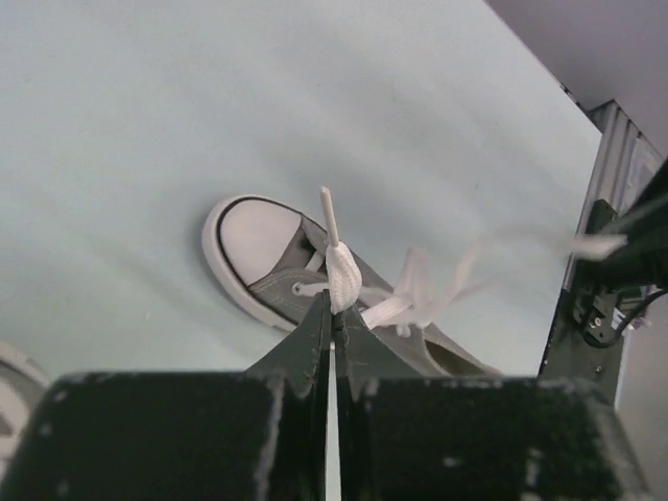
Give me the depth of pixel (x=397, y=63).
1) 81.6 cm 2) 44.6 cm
2)
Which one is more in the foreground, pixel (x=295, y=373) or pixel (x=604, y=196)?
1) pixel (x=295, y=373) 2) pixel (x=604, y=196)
1)
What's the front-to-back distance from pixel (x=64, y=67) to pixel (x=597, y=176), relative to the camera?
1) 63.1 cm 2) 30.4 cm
2)
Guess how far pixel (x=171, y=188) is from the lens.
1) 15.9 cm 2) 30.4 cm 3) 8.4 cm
2)
